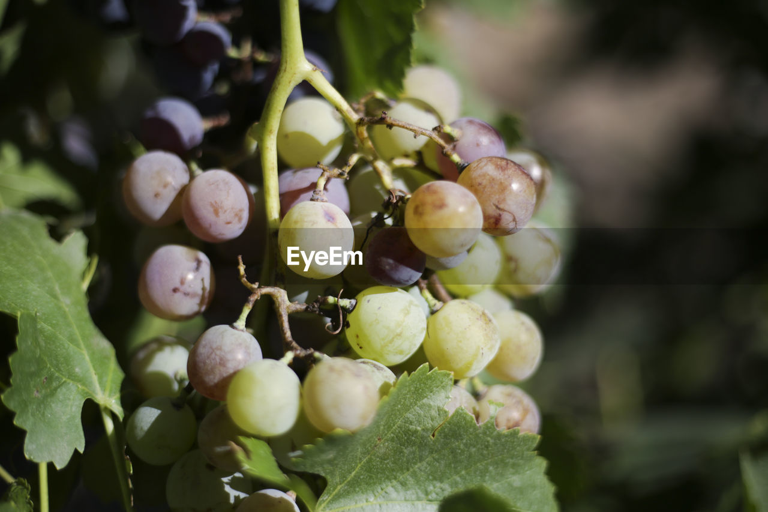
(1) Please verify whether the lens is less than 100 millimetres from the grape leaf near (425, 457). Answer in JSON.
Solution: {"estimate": false}
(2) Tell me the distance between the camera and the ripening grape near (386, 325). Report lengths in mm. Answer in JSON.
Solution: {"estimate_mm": 146}
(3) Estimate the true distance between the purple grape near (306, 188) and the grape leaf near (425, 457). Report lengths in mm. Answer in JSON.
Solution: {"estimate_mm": 58}
